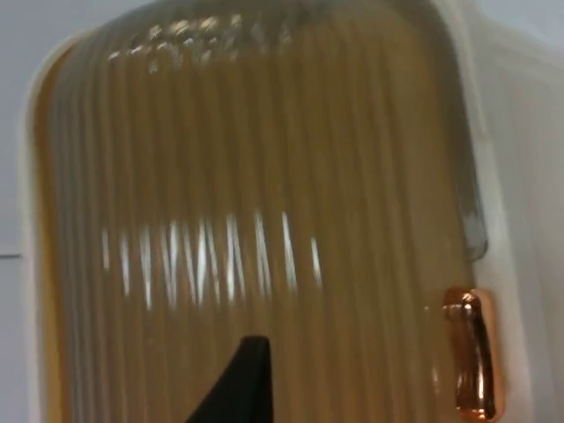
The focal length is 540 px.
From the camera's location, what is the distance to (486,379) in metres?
0.181

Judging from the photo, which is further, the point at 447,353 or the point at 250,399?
the point at 447,353

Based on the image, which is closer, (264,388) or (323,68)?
(264,388)

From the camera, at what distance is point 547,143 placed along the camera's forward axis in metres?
0.254

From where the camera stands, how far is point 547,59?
11.58 inches

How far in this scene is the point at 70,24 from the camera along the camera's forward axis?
51.6 cm

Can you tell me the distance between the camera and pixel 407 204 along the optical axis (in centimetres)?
19.3

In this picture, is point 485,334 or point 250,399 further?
point 485,334

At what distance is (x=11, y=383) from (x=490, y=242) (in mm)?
463

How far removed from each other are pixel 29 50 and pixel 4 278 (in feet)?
0.678

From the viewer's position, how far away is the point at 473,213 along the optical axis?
195mm

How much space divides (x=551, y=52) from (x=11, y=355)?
488 millimetres

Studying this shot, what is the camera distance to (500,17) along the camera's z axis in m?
0.319

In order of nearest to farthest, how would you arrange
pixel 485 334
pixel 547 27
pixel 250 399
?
pixel 250 399
pixel 485 334
pixel 547 27

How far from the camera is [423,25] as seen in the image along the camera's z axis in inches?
8.18

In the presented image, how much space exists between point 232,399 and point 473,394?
0.101m

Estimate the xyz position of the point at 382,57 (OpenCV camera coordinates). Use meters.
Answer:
(0.036, -0.061, 0.203)

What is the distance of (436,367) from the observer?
7.30 inches

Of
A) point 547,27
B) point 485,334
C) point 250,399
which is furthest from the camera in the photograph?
point 547,27

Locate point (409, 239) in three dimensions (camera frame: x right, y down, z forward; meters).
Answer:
(0.044, 0.006, 0.191)

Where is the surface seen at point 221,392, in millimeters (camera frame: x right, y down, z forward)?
(-14, 38, 120)

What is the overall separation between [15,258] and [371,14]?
0.411 meters
